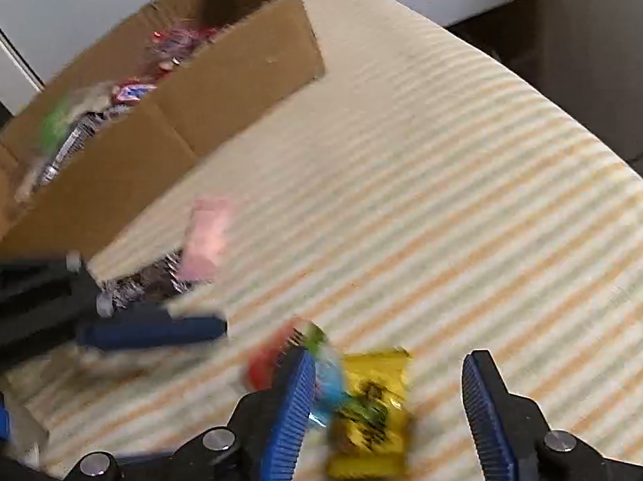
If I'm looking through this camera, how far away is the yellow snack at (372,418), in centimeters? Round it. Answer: 13 cm.
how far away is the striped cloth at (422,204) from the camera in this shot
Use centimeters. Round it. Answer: 18 cm.
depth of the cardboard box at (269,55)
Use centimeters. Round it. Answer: 21 cm.
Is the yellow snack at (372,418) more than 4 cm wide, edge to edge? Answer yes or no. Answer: No.
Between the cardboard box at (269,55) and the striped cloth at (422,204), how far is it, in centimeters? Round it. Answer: 12 cm.
